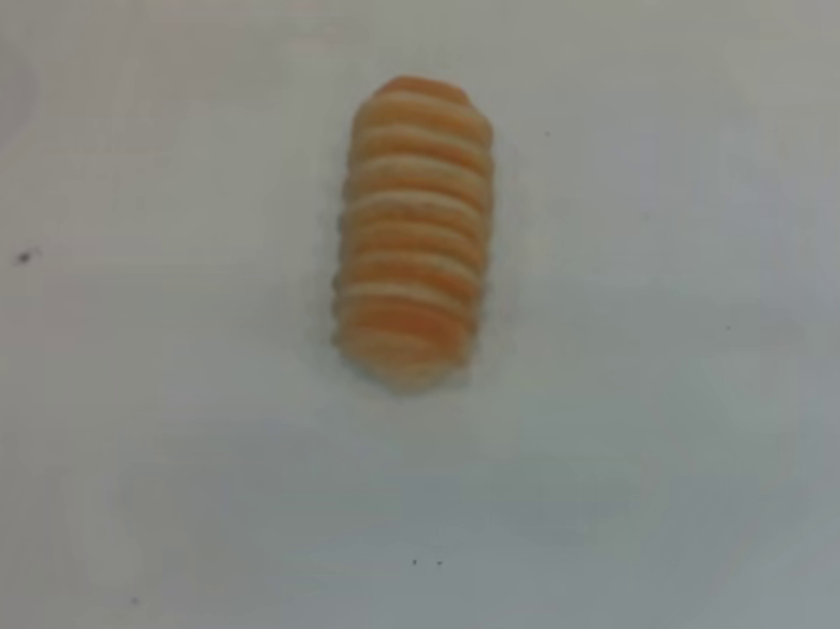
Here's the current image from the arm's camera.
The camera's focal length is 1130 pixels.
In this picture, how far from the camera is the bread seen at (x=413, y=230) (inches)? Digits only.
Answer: 18.3
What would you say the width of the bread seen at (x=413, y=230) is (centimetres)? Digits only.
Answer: 6.3
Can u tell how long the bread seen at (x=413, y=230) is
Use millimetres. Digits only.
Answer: 144
